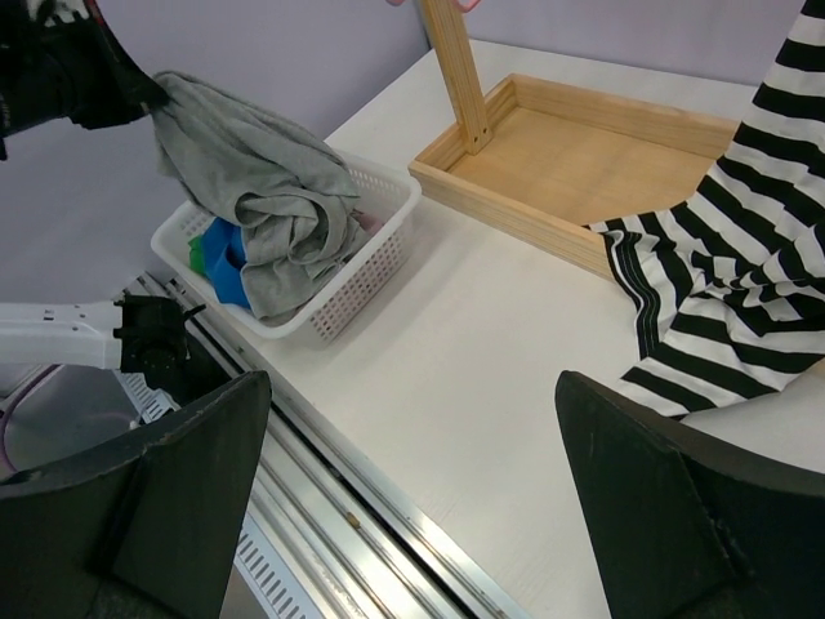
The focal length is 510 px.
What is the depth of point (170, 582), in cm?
9.0
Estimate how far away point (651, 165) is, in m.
0.646
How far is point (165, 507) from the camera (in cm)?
8.8
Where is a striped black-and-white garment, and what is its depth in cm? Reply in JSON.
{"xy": [754, 231], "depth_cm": 49.8}
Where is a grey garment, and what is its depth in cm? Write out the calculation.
Position in the image: (250, 167)
Opposite edges: (205, 208), (314, 137)
Size in pixels = √((314 − 205)² + (208 − 137)²) = 130 px
Actual size ≈ 14.8 cm
Depth = focal length × actual size ÷ size in pixels = 510 × 14.8 ÷ 130 = 58.1 cm
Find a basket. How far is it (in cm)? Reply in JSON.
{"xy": [391, 194], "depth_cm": 65.4}
